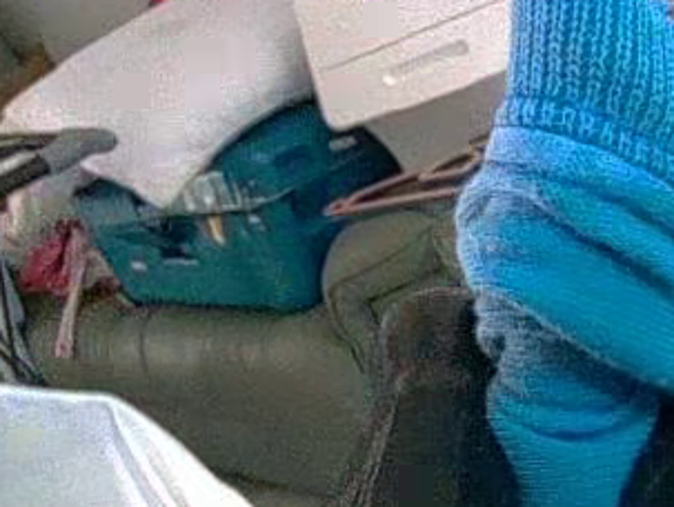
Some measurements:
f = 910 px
Going straight from the point at (x=450, y=385) to the blue cloth at (x=646, y=263) covers 0.018m.
Measured from the camera, the point at (x=621, y=459) is 0.063m away.
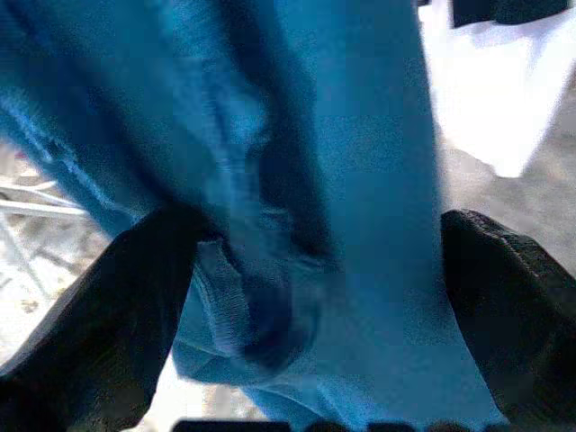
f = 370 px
Going straight from the blue cloth at (x=342, y=181) to the point at (x=166, y=166) covers 0.043m.
Measured from the camera, the blue cloth at (x=342, y=181) is 0.073m away.
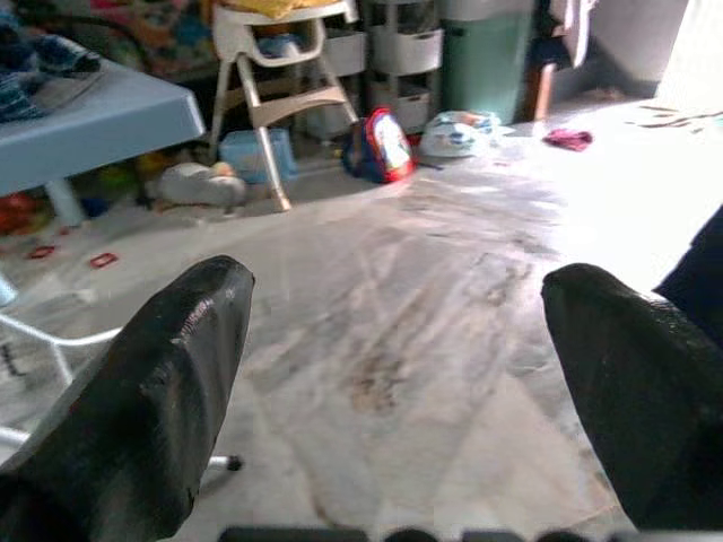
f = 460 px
Going straight from the point at (x=318, y=326) to the point at (x=339, y=349) covers 0.095m.
Measured from the camera, the point at (x=318, y=326) is 1.135m away.
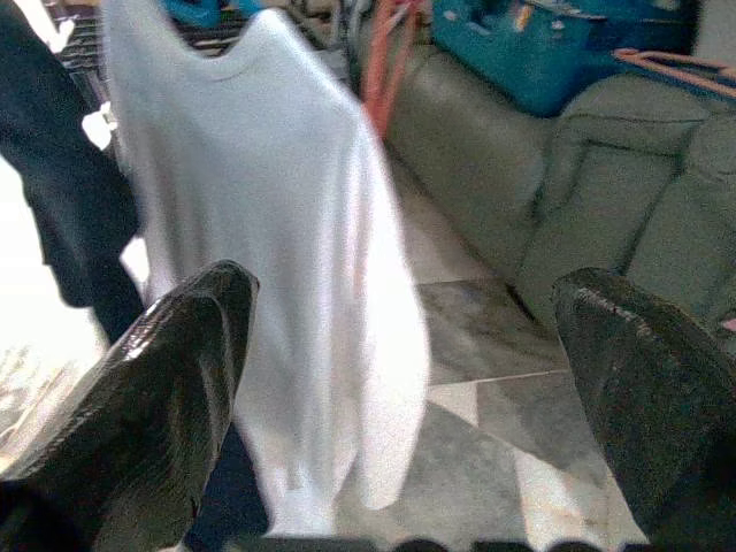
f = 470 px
Going straight from the point at (x=505, y=117) to the blue bag at (x=542, y=52) covers 0.128m.
Measured from the camera, the blue bag at (x=542, y=52) is 0.805m away.
